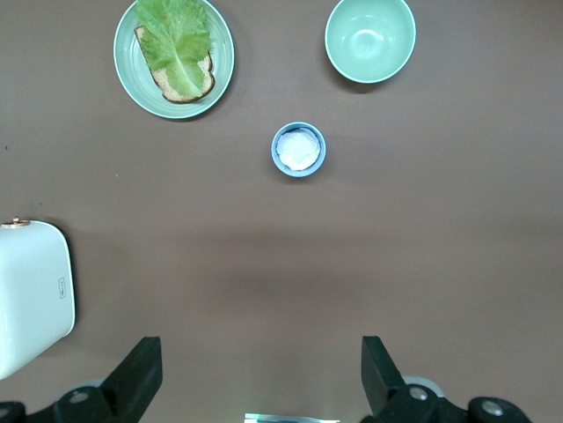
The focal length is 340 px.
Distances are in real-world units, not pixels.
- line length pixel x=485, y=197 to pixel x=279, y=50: 43.8 cm
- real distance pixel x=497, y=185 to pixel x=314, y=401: 53.8 cm
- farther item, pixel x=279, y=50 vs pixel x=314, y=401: Pixel x=314, y=401
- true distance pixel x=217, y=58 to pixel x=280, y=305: 45.2 cm
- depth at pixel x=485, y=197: 59.7 cm
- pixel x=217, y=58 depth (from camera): 56.6 cm
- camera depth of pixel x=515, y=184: 59.1 cm
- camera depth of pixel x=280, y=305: 65.0 cm
